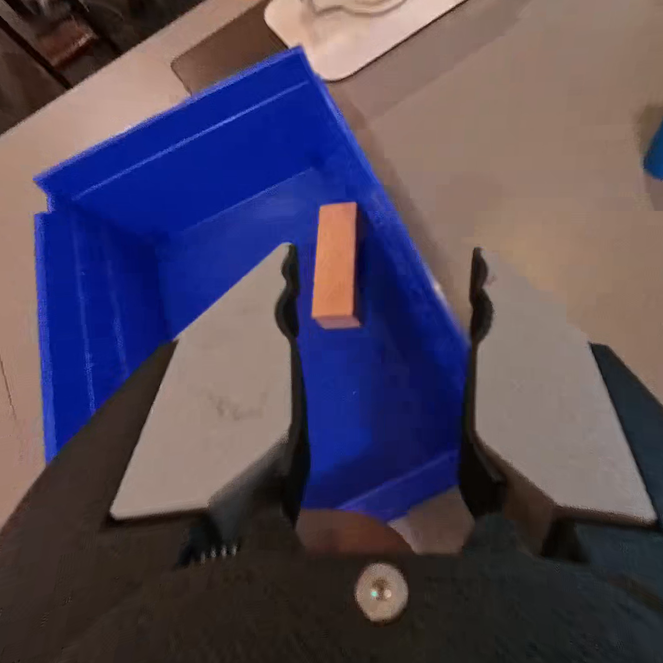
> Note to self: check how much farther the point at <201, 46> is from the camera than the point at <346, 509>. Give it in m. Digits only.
0.238
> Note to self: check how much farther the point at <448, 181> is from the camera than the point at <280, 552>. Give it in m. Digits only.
0.275
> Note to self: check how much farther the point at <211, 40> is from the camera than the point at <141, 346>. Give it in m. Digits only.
0.147
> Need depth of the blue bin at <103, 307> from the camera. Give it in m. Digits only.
0.324
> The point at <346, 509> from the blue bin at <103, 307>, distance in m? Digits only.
0.213
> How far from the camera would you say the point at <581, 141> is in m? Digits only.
0.307
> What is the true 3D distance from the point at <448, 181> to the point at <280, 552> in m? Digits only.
0.331
